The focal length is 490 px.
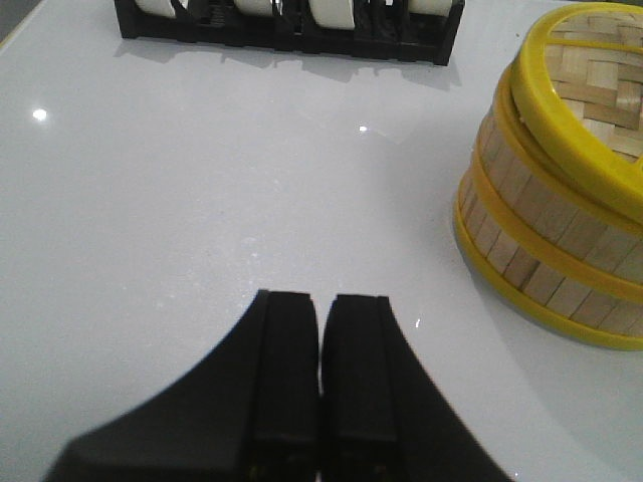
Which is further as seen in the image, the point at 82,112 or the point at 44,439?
the point at 82,112

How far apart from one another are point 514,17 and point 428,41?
0.694 feet

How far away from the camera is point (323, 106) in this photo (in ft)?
1.768

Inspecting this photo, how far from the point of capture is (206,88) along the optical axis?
1.778 feet

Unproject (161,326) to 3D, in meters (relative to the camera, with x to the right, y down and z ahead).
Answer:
(-0.111, 0.074, 0.340)

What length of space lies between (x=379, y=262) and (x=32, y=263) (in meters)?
0.261

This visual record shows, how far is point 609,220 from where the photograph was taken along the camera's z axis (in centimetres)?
28.4

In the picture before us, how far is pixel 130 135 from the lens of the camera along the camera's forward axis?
0.477 m

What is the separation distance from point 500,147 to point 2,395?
1.167 feet

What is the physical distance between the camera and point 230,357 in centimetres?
8.7

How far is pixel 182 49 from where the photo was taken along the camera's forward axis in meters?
0.592

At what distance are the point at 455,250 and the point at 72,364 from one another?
0.965ft

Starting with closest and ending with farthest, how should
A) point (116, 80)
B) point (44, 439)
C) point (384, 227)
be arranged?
point (44, 439) < point (384, 227) < point (116, 80)

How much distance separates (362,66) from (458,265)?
30.7cm

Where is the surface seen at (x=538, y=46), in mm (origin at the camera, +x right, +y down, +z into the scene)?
(148, -118, 340)

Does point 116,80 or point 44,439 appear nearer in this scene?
point 44,439

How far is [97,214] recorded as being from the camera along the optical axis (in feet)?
1.322

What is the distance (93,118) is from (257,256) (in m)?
0.238

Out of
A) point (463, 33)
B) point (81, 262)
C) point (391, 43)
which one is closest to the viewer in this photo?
point (81, 262)

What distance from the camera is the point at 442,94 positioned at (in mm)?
573

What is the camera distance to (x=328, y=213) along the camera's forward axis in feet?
1.404

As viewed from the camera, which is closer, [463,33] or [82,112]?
[82,112]

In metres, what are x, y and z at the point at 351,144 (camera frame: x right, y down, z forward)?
(0.029, -0.076, 0.498)
